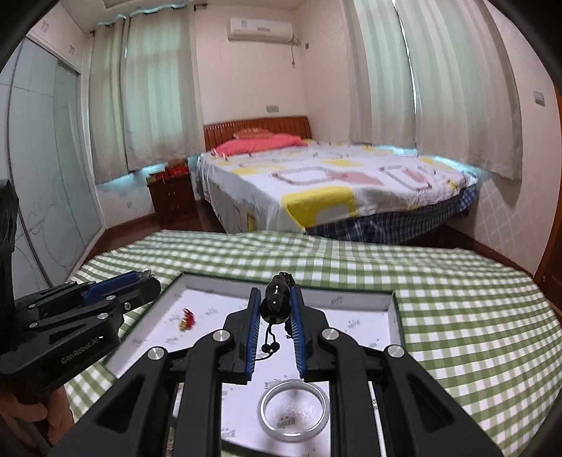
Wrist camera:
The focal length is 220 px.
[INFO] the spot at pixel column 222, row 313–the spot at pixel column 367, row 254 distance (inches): 12.1
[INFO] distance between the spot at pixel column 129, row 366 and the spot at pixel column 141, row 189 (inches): 96.3
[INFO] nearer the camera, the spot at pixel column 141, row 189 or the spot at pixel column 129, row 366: spot at pixel column 129, row 366
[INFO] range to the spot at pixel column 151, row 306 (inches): 10.8
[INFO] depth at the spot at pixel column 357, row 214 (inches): 22.9
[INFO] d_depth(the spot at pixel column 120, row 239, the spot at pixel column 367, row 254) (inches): 56.7
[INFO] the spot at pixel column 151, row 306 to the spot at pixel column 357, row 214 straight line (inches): 21.6
